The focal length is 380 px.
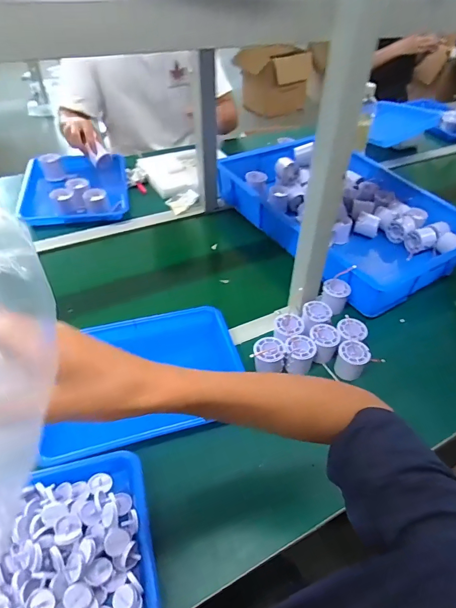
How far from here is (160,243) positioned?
1554mm

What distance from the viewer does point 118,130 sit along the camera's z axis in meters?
1.492

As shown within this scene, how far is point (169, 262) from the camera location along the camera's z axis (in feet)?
5.222

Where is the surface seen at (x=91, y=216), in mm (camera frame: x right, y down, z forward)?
(-336, -208, 1057)

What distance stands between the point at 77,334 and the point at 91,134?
0.963 m

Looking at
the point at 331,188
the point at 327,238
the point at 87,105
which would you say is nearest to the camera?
the point at 331,188

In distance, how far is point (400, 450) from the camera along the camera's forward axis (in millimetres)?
312

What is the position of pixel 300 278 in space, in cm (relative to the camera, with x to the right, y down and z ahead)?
(14.0, -4.3, 73.0)

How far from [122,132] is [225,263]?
2.176ft

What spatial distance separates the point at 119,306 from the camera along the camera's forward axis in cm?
116.7

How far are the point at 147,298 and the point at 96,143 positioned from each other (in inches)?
16.71

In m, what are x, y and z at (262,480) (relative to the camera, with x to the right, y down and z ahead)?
(0.053, 0.270, 0.544)

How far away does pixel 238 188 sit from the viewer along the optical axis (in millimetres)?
1044

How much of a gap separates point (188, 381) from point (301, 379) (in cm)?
11.8

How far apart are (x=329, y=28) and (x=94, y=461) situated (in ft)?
2.094

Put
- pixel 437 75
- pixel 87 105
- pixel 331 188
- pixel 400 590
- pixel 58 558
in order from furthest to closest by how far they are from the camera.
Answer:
1. pixel 437 75
2. pixel 87 105
3. pixel 331 188
4. pixel 58 558
5. pixel 400 590

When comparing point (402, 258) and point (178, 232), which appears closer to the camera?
point (402, 258)

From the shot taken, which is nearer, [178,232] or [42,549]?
[42,549]

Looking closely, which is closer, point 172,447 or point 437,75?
point 172,447

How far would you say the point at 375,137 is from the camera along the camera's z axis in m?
1.451

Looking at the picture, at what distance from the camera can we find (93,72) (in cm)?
133.9

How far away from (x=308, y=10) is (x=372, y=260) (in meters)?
0.607

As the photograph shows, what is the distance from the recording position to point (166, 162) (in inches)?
50.27
